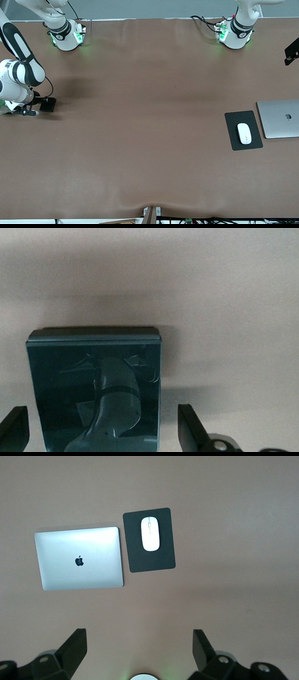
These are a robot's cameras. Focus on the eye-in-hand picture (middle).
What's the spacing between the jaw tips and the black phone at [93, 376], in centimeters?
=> 4.0 centimeters
